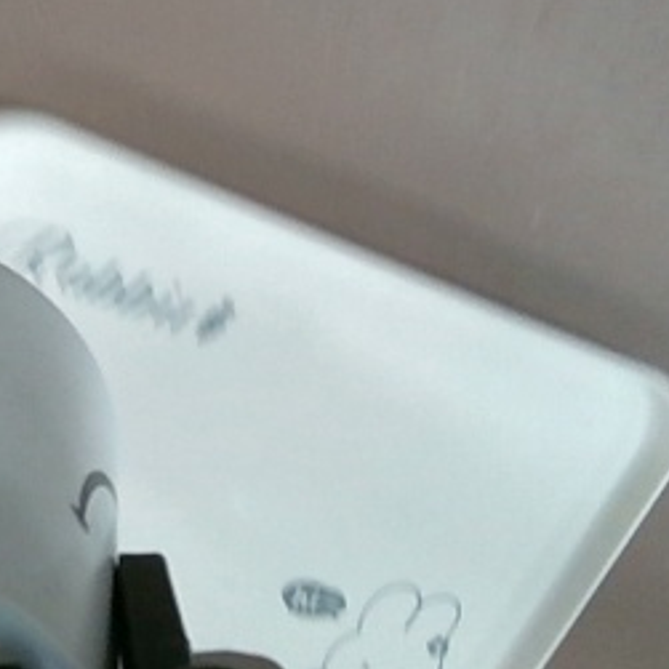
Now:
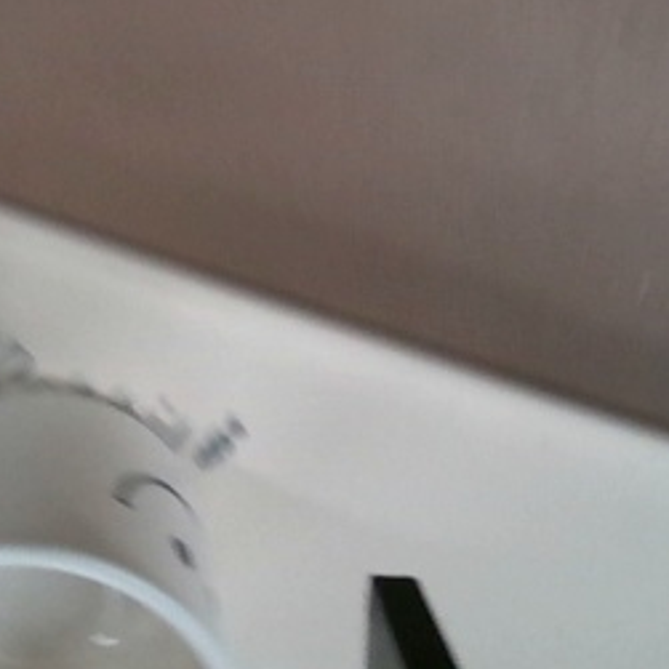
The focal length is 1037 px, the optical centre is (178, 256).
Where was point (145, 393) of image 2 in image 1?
[163, 279]
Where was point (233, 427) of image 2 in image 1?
[226, 307]
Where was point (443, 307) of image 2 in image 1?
[390, 223]
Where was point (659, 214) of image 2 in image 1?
[552, 161]
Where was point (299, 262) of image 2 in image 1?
[286, 183]
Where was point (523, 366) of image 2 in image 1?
[445, 271]
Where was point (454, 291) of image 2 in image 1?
[399, 212]
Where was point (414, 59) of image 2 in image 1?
[385, 34]
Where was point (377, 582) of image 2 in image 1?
on the gripper
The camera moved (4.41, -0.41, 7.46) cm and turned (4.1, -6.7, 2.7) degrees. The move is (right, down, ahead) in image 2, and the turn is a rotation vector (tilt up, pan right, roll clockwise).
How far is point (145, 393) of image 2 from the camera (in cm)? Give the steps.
Match in image 1: (163, 279)
Lens distortion: small
With the camera's turn undone = (163, 279) rotated by (-4.1, 6.7, -2.7) degrees = (288, 352)
Disparity in x = 288 - 145 = 143 px
Pixels from centre = 288 - 178 = 110 px
Depth = (focal length * move right - pixels from centre * move ahead) / disparity = (1037 * 4.41 - 110 * 7.46) / 143 = (4573.17 - 820.6) / 143 = 3752.57 / 143 = 26.2 cm
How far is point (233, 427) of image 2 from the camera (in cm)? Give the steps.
Match in image 1: (226, 307)
Lens distortion: small
With the camera's turn undone = (226, 307) rotated by (-4.1, 6.7, -2.7) degrees = (354, 378)
Disparity in x = 354 - 233 = 121 px
Pixels from centre = 354 - 178 = 176 px
Depth = (focal length * move right - pixels from centre * move ahead) / disparity = (1037 * 4.41 - 176 * 7.46) / 121 = (4573.17 - 1312.96) / 121 = 3260.21 / 121 = 26.9 cm
